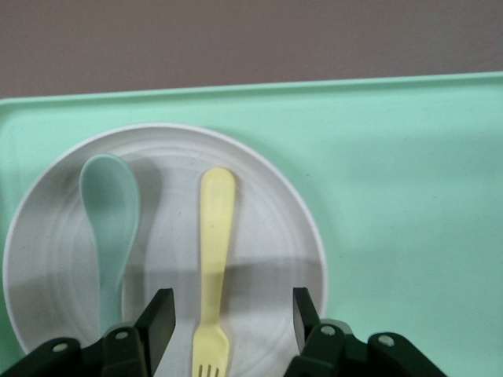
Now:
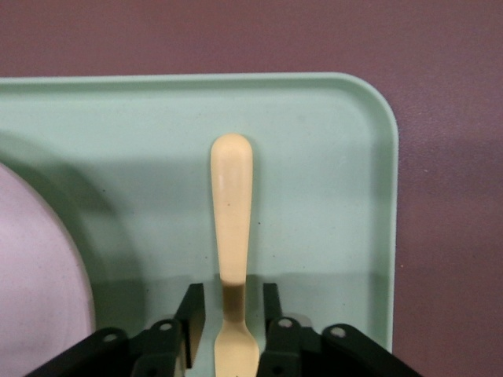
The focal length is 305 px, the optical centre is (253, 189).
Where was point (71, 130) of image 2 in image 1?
[284, 127]
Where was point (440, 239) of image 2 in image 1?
out of view
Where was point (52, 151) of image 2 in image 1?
[268, 145]
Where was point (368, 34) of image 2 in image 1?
out of view
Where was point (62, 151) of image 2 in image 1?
[276, 144]
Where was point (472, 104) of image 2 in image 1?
out of view
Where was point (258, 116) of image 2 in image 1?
[438, 110]
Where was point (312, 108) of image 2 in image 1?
[481, 102]
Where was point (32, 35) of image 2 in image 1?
[251, 50]
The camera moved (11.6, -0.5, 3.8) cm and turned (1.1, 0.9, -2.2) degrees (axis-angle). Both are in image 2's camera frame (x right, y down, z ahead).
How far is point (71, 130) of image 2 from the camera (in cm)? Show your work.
Match in image 1: (284, 127)
Lens distortion: small
Without the rotation = (284, 127) rotated by (-1.1, -0.9, 2.2) degrees = (281, 134)
Parallax in x = 281 - 71 = 210 px
Pixels from centre = 281 - 253 = 28 px
Depth = (focal length * move right - pixels from centre * move ahead) / parallax = (305 * 11.6 - 28 * 3.8) / 210 = (3538 - 106.4) / 210 = 3431.6 / 210 = 16.3 cm
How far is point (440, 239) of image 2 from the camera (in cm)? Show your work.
Match in image 1: out of view, so can't triangulate
Depth by eye ≈ 16.9 cm
